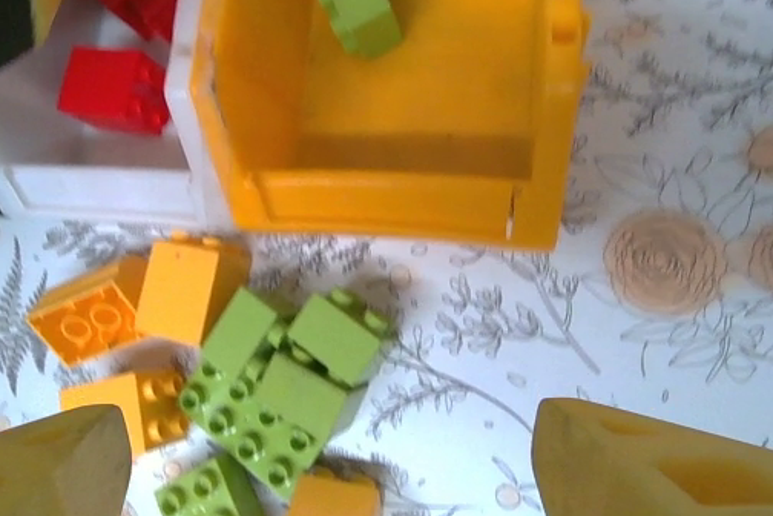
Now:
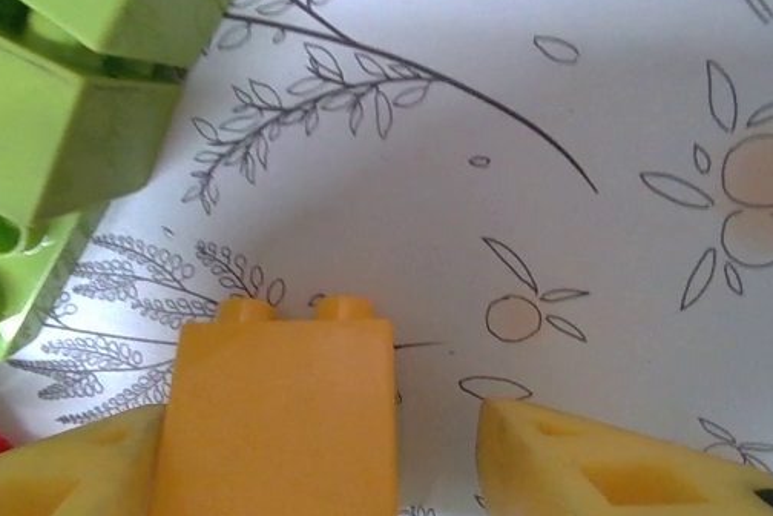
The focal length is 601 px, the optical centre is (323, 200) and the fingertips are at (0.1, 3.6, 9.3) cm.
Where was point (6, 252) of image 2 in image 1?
[299, 451]
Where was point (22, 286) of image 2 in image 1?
[301, 466]
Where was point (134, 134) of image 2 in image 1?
[352, 407]
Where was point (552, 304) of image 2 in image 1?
[524, 491]
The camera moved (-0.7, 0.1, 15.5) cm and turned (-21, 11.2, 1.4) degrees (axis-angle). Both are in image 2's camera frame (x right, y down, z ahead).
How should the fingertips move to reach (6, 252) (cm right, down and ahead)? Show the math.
In image 1: (299, 451)
Lens distortion: small
Without the rotation = (299, 451) rotated by (21, -11.2, -1.4) degrees = (188, 222)
Disparity in x = 188 - 6 = 182 px
Pixels from centre = 188 - 323 = -135 px
Depth = (focal length * move right - pixels from centre * move ahead) / disparity = (601 * (-0.7) - (-135) * 15.5) / 182 = (-420.7 - (-2092.5)) / 182 = 1671.8 / 182 = 9.2 cm
Right of the camera = (x - centre x) * depth / focal length = (6 - 323) * 9.2 / 601 = -4.9 cm
Down from the camera = (y - centre y) * depth / focal length = (252 - 200) * 9.2 / 601 = 0.8 cm
From the fingertips = (right, down, depth) - fingertips = (-4.9, 0.8, 9.2) - (0.1, 3.6, 9.3) = (-5.0, -2.8, -0.1) cm
Would closing now pinch that exact spot? no
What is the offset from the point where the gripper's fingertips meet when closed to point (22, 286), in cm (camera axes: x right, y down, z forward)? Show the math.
In image 1: (301, 466)
Lens distortion: small
Without the rotation = (301, 466) rotated by (21, -11.2, -1.4) degrees = (190, 235)
Disparity in x = 190 - 22 = 168 px
Pixels from centre = 190 - 323 = -133 px
Depth = (focal length * move right - pixels from centre * move ahead) / disparity = (601 * (-0.7) - (-133) * 15.5) / 168 = (-420.7 - (-2061.5)) / 168 = 1640.8 / 168 = 9.8 cm
Right of the camera = (x - centre x) * depth / focal length = (22 - 323) * 9.8 / 601 = -4.9 cm
Down from the camera = (y - centre y) * depth / focal length = (286 - 200) * 9.8 / 601 = 1.4 cm
From the fingertips = (right, down, depth) - fingertips = (-4.9, 1.4, 9.8) - (0.1, 3.6, 9.3) = (-5.0, -2.2, 0.5) cm
Would closing now pinch that exact spot? no
